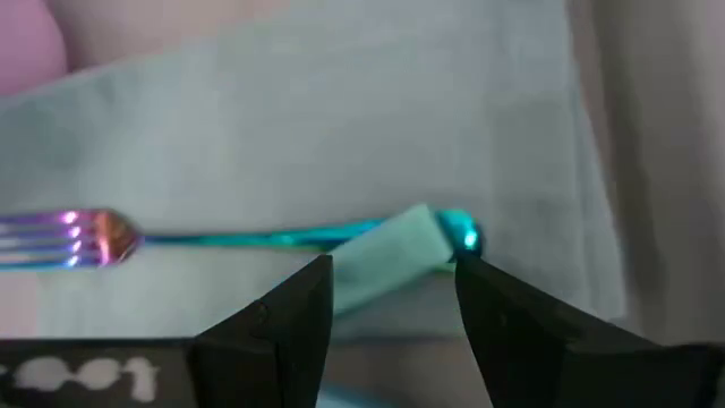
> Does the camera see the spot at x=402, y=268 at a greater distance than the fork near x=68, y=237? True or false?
False.
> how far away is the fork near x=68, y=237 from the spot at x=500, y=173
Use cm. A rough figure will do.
18
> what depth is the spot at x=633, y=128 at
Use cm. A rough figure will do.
10
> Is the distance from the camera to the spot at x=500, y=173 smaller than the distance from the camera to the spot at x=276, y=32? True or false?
True.
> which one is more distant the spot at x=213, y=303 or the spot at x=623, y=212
spot at x=213, y=303
